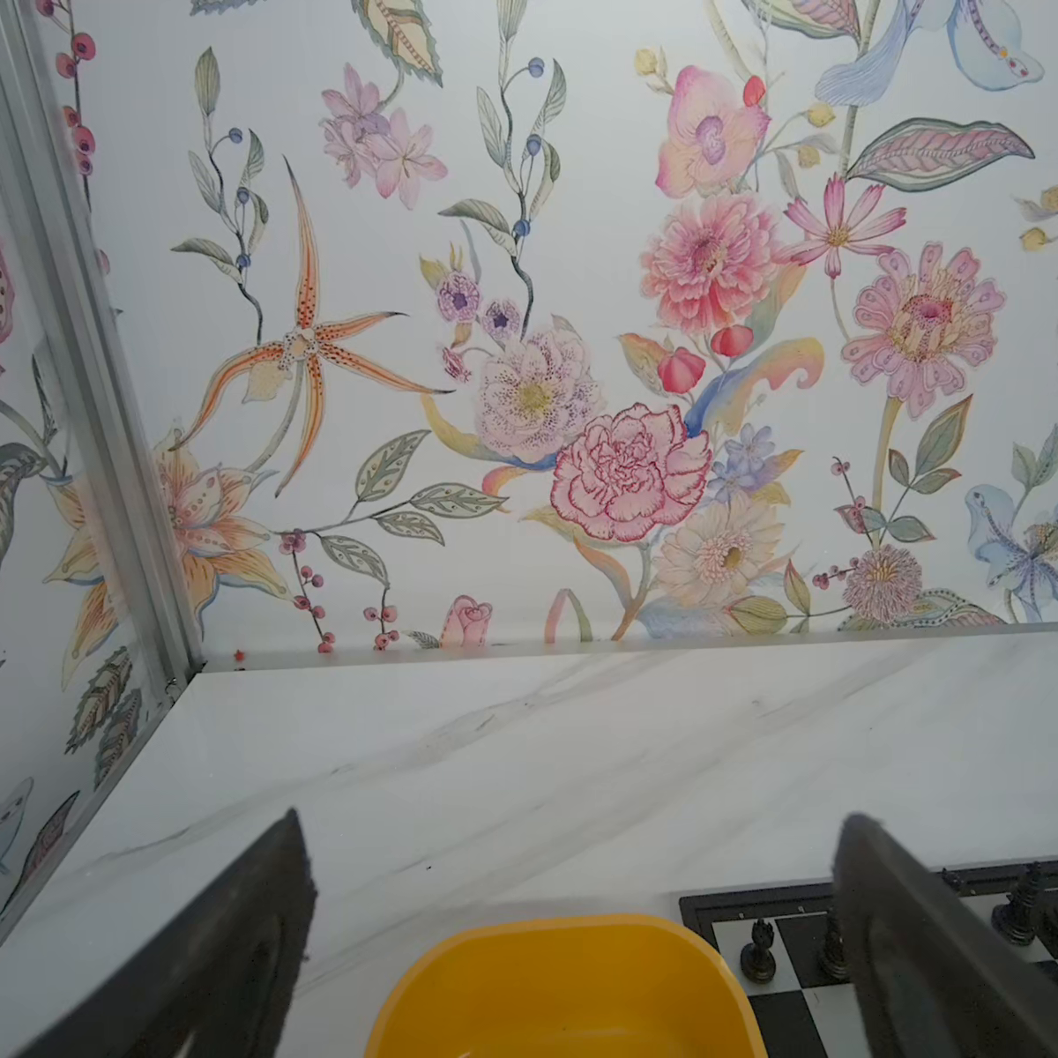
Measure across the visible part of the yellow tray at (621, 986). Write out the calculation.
True size: about 15.2 cm
Edges: (396, 986), (739, 986)
Size in pixels = 739 - 396 = 343 px
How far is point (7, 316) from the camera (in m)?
0.415
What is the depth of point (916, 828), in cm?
41.3
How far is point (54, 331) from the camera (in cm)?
44.9
